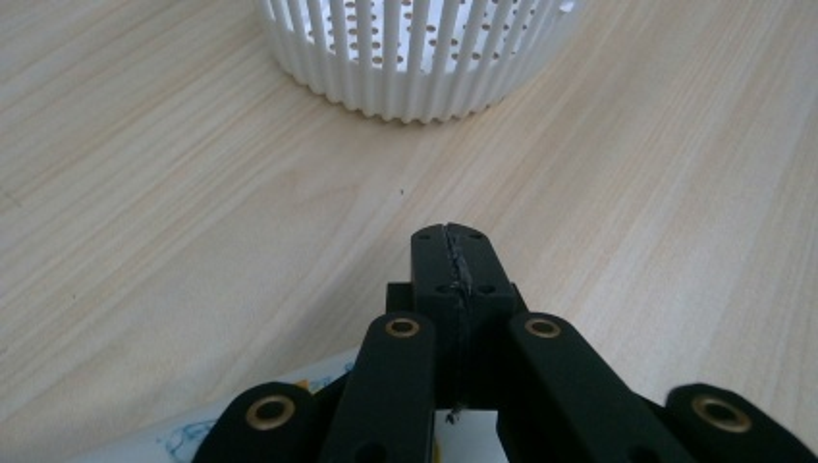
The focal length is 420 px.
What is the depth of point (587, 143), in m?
0.17
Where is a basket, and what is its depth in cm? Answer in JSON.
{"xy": [415, 60], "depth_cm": 12.8}
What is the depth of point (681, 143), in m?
0.17
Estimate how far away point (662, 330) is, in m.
0.14
